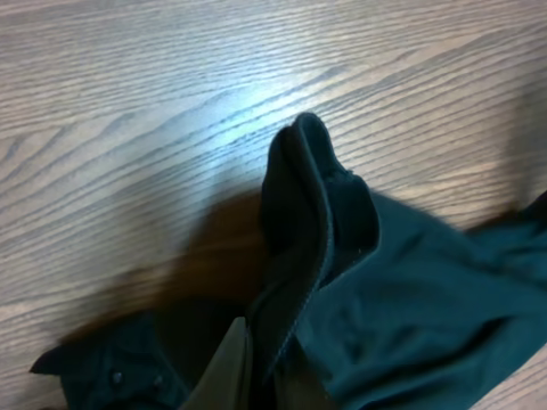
> Distance from camera to point (415, 281): does it exceed 10 centimetres?
(A) Yes
(B) No
A
> Which one's nearer, point (62, 139) or point (411, 30)?
(A) point (411, 30)
(B) point (62, 139)
B
> Which is the closer of the two, point (246, 137) or point (537, 52)?
(A) point (537, 52)
(B) point (246, 137)
B
> What depth does the camera see point (163, 150) at?
(A) 30 centimetres
(B) 15 centimetres
(C) 21 centimetres
A
> Depth to point (152, 386), please.
(A) 28 centimetres
(B) 20 centimetres
A
